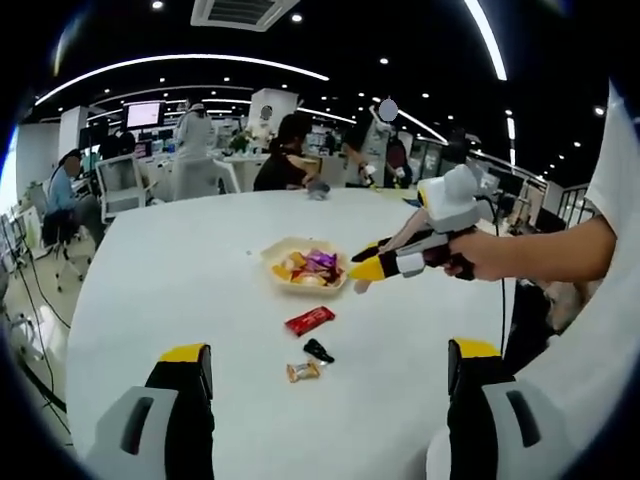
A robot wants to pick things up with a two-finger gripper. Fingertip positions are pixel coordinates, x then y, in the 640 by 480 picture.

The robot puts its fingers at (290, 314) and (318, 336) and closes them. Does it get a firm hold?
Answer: Yes

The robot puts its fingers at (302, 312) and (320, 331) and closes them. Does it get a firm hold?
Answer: Yes

